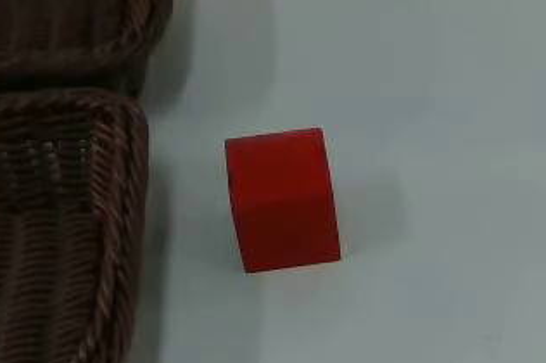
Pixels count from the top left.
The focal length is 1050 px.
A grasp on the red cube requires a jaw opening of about 2 inches.
